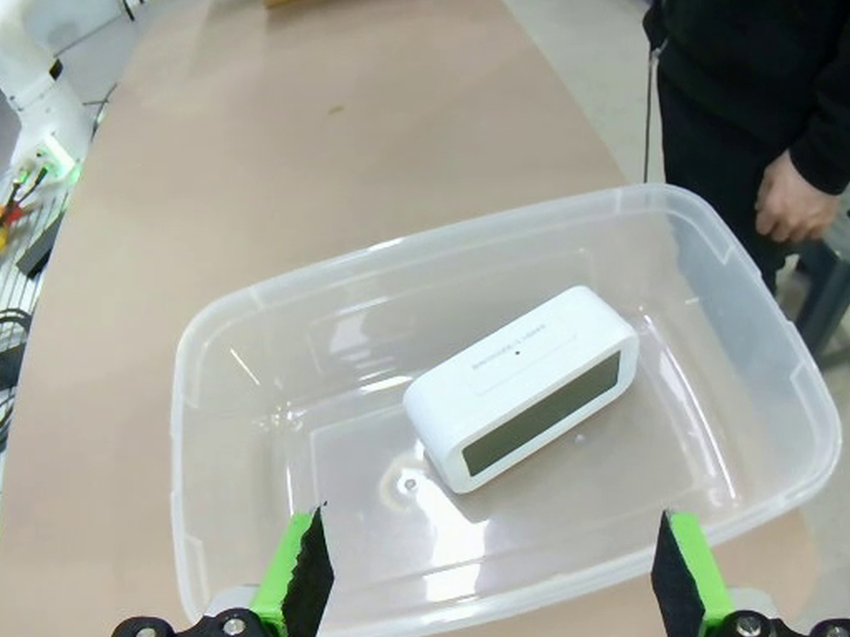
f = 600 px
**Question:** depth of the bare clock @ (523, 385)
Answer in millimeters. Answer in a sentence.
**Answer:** The bare clock @ (523, 385) lies at roughly 319 mm from the camera.

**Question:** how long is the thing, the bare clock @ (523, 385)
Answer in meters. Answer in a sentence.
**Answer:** The span of the bare clock @ (523, 385) along its longest direction is 0.133 m.

